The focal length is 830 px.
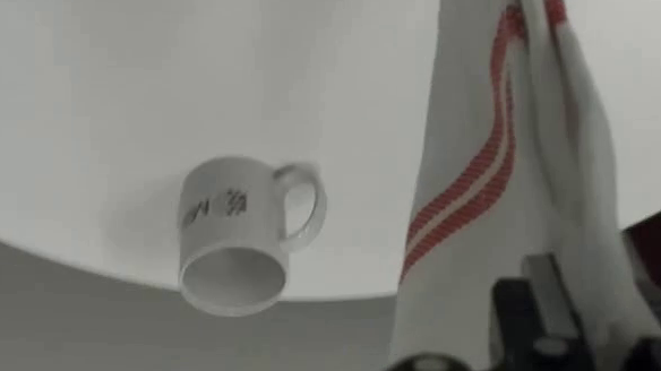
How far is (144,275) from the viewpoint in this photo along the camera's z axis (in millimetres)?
762

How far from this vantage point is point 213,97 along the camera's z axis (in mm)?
637

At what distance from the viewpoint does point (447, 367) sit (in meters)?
0.12

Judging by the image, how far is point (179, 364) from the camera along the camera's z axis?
3.301 feet

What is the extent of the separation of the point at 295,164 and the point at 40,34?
8.15 inches

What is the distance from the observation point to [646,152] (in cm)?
69.0

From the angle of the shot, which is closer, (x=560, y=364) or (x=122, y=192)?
(x=560, y=364)

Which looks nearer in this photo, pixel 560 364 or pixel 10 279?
pixel 560 364

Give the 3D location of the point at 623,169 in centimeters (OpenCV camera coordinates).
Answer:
(25.5, -1.5, 70.2)

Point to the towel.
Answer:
(479, 119)

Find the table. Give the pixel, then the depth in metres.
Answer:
(31, 39), 0.600 metres

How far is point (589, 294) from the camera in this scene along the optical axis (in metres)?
0.15

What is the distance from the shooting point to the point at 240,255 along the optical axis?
65.4cm

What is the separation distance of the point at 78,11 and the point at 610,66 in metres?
0.39

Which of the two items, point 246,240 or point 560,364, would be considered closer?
point 560,364

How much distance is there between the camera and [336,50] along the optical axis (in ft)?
2.02

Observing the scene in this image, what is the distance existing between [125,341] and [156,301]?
66 mm

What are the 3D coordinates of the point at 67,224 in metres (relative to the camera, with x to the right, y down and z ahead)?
(-0.216, 0.033, 0.716)
